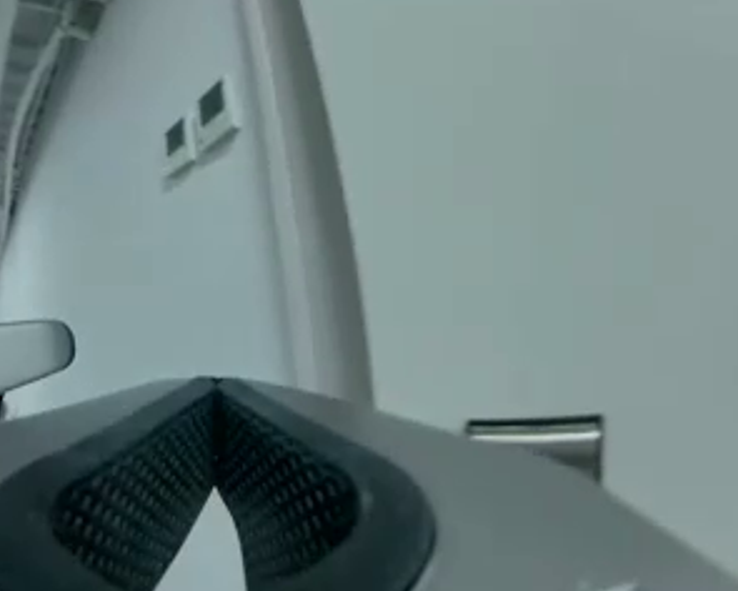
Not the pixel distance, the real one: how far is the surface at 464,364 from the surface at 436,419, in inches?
1.5 in or so.
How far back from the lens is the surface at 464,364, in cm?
Close to 22.6 cm.
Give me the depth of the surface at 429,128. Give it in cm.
Somewhere near 21.6 cm.
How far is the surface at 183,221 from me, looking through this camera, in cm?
It's about 47.9 cm away.
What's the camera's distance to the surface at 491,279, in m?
It's about 0.212 m away.
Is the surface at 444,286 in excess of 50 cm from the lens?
No.
